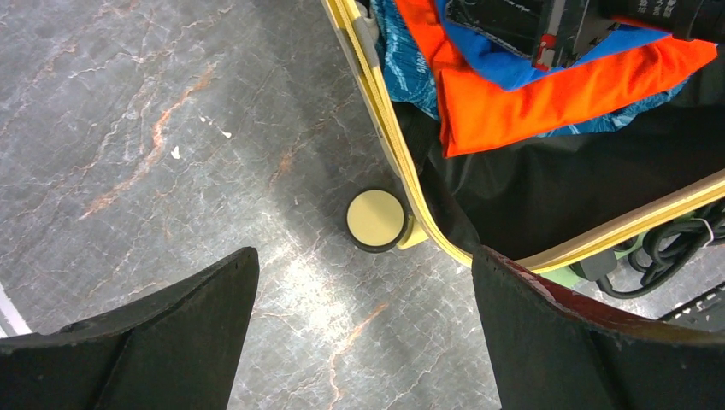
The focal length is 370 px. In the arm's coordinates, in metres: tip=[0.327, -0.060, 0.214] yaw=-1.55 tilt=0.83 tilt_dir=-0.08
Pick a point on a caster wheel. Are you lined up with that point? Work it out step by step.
Caster wheel: pixel (376, 211)
Where the gripper would land if it went straight down: (345, 218)
Error right in the picture ≈ 0.024 m
Error up in the picture ≈ 0.005 m
Picture right, in the arm's axes = (cos(yaw), sin(yaw)) = (cos(-1.55), sin(-1.55)) = (0.021, -1.000)
Picture up, in the arm's axes = (-sin(yaw), cos(yaw)) = (1.000, 0.021)
Move = error right * picture right + error up * picture up = 0.024 * (0.021, -1.000) + 0.005 * (1.000, 0.021) = (0.006, -0.024) m
Target = tip + move = (0.327, -0.060) + (0.006, -0.024) = (0.333, -0.084) m
Distance to move = sqrt(0.006^2 + (-0.024)^2) = 0.025 m
Lined up (within 0.02 m)? 0.025 >= 0.02, so no
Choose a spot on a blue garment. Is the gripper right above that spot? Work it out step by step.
Blue garment: pixel (502, 67)
Where the gripper would land if it went straight down: (345, 218)
Error right in the picture ≈ 0.107 m
Error up in the picture ≈ 0.108 m
Picture right, in the arm's axes = (cos(yaw), sin(yaw)) = (cos(-1.55), sin(-1.55)) = (0.021, -1.000)
Picture up, in the arm's axes = (-sin(yaw), cos(yaw)) = (1.000, 0.021)
Move = error right * picture right + error up * picture up = 0.107 * (0.021, -1.000) + 0.108 * (1.000, 0.021) = (0.110, -0.105) m
Target = tip + move = (0.327, -0.060) + (0.110, -0.105) = (0.437, -0.165) m
Distance to move = sqrt(0.110^2 + (-0.105)^2) = 0.152 m
Lined up (within 0.02 m)? 0.152 >= 0.02, so no
